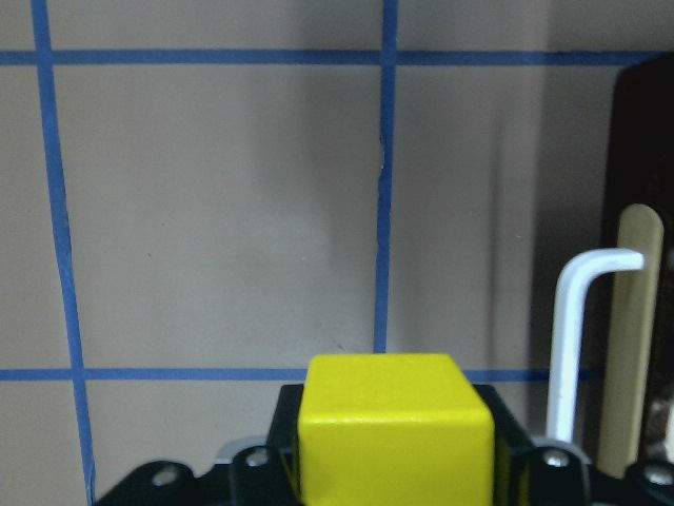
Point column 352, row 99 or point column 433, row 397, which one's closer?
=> point column 433, row 397
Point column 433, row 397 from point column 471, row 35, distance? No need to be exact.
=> approximately 11 inches
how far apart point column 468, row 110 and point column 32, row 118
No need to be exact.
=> approximately 12 inches
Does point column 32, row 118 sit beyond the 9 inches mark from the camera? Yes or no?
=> yes
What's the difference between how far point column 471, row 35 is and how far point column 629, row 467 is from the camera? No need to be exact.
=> approximately 9 inches
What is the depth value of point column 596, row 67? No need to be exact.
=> approximately 14 inches
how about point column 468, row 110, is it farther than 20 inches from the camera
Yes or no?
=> no
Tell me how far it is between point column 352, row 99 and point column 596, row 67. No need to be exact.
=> approximately 7 inches
